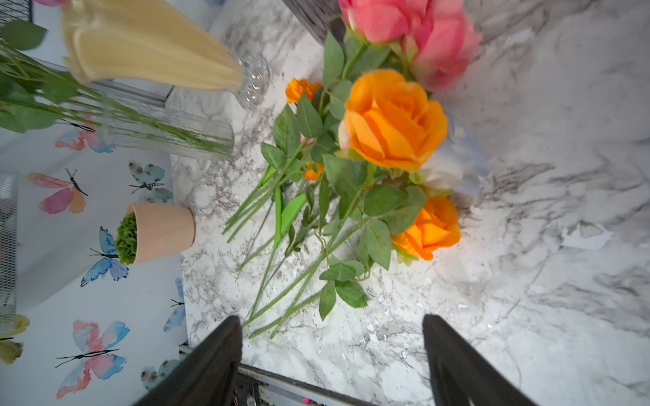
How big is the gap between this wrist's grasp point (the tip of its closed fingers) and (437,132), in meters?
0.131

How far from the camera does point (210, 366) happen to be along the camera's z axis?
2.98 inches

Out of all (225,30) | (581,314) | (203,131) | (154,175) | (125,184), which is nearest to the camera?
(581,314)

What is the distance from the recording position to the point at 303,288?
0.304 meters

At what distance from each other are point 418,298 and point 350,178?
139 mm

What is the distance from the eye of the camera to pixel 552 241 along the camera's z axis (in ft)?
0.577

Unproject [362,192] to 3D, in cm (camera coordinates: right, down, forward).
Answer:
(3.6, -0.9, 22.8)

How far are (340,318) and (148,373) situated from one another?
2.132ft

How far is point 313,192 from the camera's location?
31.8 centimetres

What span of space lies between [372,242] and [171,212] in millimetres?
552

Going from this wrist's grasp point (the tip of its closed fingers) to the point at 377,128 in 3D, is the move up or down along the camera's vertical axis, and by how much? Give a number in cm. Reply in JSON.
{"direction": "up", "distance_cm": 9.6}

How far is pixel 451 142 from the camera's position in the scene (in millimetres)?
157

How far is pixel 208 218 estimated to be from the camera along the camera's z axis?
54.6 centimetres

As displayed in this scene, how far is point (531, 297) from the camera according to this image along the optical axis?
18.4 cm

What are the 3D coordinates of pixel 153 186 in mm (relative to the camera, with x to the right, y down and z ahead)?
(-552, -44, 720)

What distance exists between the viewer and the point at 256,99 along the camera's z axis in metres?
0.408

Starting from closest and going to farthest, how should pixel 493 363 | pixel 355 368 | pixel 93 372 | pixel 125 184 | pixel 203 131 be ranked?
pixel 493 363 → pixel 355 368 → pixel 203 131 → pixel 93 372 → pixel 125 184

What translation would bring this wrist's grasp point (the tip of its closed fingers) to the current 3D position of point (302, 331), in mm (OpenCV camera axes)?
(-38, 136, 255)

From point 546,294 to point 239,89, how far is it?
46.3cm

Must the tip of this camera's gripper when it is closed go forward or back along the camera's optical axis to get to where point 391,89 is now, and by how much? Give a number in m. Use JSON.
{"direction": "forward", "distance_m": 0.064}

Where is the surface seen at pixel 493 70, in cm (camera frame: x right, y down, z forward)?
(14.5, -10.7, 19.8)

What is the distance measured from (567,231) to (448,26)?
0.171 m

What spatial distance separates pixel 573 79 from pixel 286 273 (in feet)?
1.232

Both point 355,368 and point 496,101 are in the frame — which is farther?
point 355,368

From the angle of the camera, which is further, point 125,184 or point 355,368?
point 125,184

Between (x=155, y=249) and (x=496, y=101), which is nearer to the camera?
(x=496, y=101)

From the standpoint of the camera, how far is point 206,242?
1.818ft
